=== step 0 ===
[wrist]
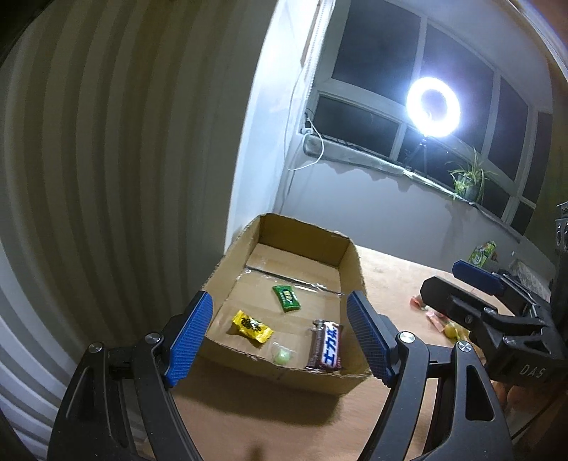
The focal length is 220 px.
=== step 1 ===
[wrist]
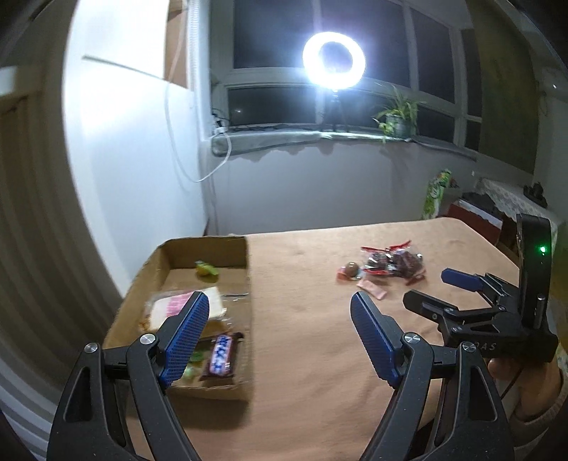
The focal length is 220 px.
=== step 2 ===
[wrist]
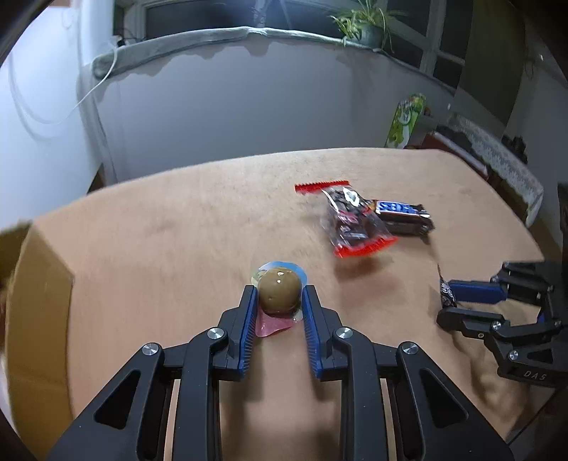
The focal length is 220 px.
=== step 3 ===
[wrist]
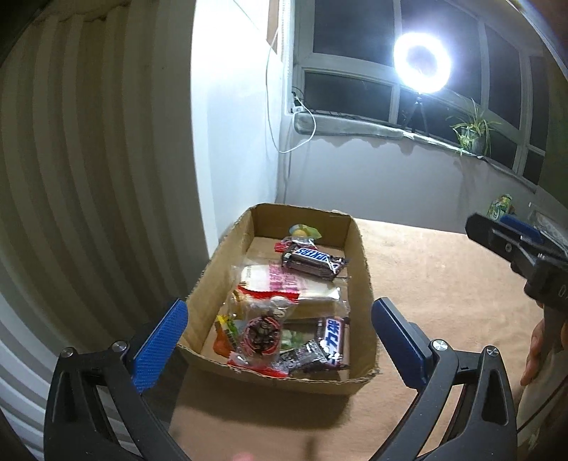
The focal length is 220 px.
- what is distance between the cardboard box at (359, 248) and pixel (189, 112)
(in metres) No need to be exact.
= 0.25
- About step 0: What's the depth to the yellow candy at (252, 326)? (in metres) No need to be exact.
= 0.22
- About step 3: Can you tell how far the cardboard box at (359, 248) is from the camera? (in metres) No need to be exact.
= 0.27
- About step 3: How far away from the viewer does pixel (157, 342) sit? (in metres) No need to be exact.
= 0.07
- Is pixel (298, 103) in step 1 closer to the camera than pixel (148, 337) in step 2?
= No.
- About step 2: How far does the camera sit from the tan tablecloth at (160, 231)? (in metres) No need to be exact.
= 0.16
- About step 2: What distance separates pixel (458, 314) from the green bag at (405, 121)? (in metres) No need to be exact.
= 0.90
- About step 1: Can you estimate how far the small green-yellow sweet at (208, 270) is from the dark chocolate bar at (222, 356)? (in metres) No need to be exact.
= 0.17
